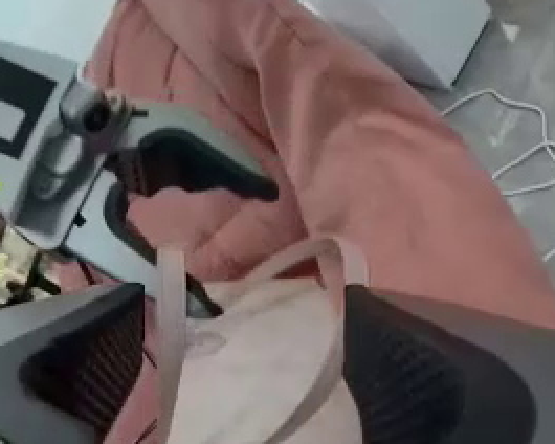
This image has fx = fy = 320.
the camera and the surface at (512,97) more than 1000 mm apart? -> no
Depth to the surface at (89,51), please. -> 998 mm
What is the direct line distance between the surface at (89,51) and the surface at (512,97)? -> 1464 mm
Work out how far the surface at (313,17) is from the surface at (390,235). -> 186 mm
So how much further back is the surface at (273,112) than the surface at (390,235), then? -> 84 mm
For this image, determine the depth of the surface at (392,101). -> 206 mm
